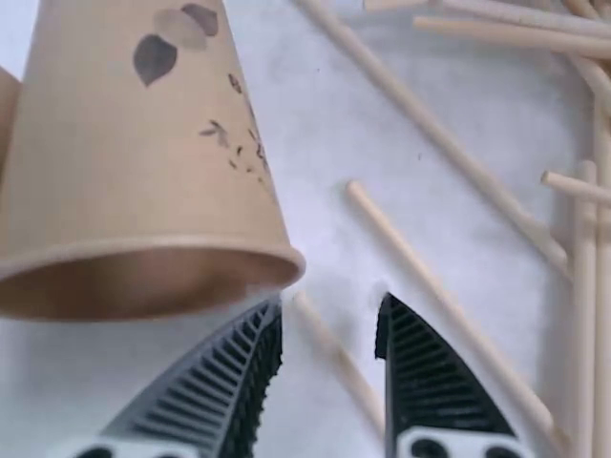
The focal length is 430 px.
Can you tell how far point column 101, row 298 is from the camera? Report lengths in mm.
Around 131 millimeters.

How far into the scene is point column 26, row 407, counting from the camera? Report lengths in mm.
Roughly 145 millimeters.

Estimate how far from the lens point column 76, row 104 is. Report lengths in mm.
Roughly 85 millimeters.

If you stretched a string from point column 26, row 407 straight to point column 410, row 326, how long would it be? Report lengths in mm.
~131 millimeters

I want to know how far point column 410, row 326 is from the camera. Report lengths in mm.
Estimated at 111 millimeters.

Work out how far point column 523, row 53 is from the camera's viewpoint. Report lengths in mm.
That's 152 millimeters.

Depth of point column 166, row 52 from the viewer? Report lengths in mm.
Around 94 millimeters.

